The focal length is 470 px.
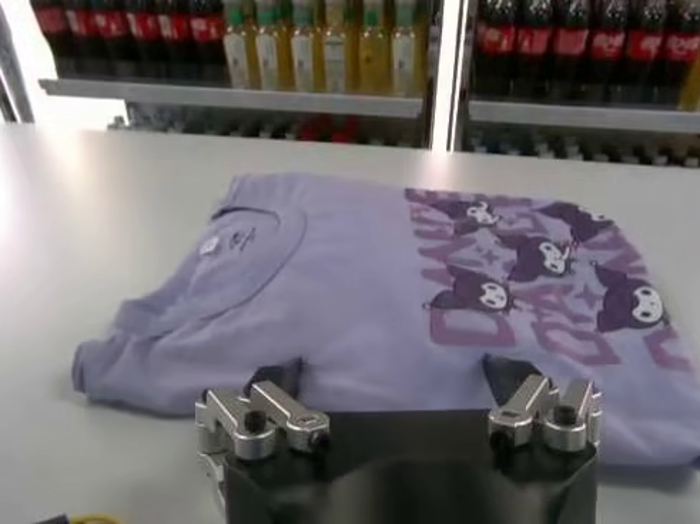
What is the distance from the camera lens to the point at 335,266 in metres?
0.298

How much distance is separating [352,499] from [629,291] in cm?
22.1

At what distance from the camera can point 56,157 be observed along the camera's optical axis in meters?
0.515

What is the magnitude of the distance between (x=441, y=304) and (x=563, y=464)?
4.92 inches

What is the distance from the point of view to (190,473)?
0.671 feet

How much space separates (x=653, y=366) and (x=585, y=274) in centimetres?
7.6

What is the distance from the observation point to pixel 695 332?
26.8 centimetres

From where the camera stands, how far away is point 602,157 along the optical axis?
3.615ft

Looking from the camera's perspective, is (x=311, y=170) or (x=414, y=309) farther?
(x=311, y=170)

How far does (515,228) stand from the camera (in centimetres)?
32.5

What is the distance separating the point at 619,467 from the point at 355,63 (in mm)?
976

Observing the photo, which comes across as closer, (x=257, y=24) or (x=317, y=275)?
(x=317, y=275)

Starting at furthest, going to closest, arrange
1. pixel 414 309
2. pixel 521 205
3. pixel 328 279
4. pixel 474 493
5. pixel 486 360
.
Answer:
pixel 521 205 > pixel 328 279 > pixel 414 309 > pixel 486 360 > pixel 474 493

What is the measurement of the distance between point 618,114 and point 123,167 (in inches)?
35.97

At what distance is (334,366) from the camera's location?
0.810 ft

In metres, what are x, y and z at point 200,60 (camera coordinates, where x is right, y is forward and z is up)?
(-0.330, 1.076, 0.448)

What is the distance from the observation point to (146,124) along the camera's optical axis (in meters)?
1.321

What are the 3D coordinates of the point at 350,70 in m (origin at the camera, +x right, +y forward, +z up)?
(0.002, 1.018, 0.410)

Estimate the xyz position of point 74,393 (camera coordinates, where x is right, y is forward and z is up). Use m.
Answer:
(-0.138, 0.245, -0.066)

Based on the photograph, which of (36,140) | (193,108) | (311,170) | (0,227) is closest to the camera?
(0,227)

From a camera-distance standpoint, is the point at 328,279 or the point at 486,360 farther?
the point at 328,279

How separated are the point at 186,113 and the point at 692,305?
1.307 metres

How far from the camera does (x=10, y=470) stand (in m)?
0.211
